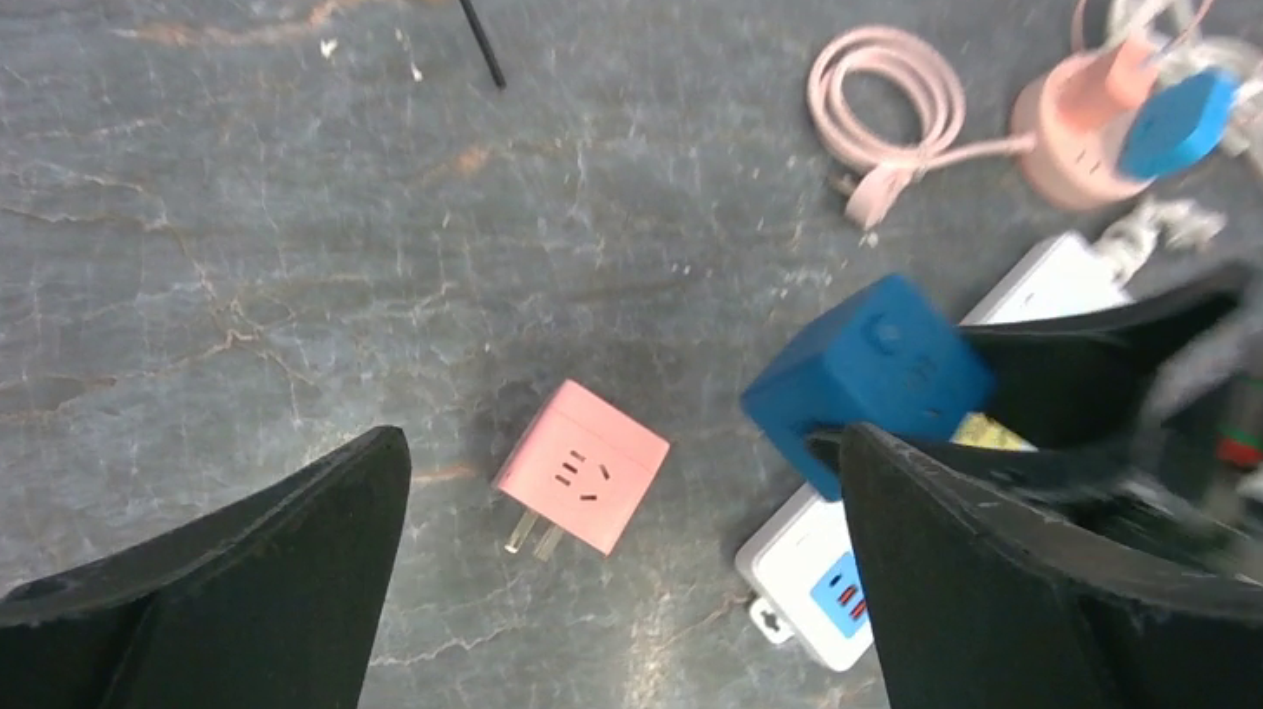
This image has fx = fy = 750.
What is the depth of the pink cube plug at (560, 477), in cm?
34.4
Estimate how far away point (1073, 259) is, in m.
0.465
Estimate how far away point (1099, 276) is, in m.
0.467
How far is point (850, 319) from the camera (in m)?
0.270
